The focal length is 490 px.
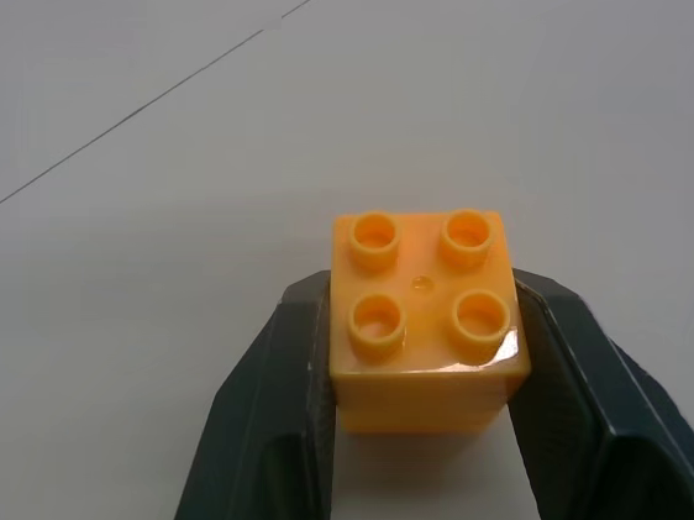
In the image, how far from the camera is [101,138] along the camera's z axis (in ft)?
0.539

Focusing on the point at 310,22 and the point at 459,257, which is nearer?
the point at 459,257

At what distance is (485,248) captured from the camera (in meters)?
0.078

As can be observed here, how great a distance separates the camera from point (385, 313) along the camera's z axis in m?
0.078

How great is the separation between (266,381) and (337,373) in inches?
0.57

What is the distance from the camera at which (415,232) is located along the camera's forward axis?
87 mm

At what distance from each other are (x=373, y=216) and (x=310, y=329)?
2.4 cm

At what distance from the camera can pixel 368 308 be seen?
77mm

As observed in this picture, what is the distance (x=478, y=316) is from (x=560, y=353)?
14 millimetres

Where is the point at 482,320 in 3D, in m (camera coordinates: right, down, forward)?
(0.021, 0.010, 0.076)

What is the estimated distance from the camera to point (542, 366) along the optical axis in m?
0.070

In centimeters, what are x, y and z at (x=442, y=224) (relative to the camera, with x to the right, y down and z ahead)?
(1.6, -0.6, 8.2)

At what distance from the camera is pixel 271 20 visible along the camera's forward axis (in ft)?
0.657

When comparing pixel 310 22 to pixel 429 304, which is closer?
pixel 429 304

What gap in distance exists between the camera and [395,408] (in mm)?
82

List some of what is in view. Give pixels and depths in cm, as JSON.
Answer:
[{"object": "orange cube", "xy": [424, 322], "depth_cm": 7.8}]

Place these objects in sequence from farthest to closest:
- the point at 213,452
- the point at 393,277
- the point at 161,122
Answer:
the point at 161,122, the point at 393,277, the point at 213,452
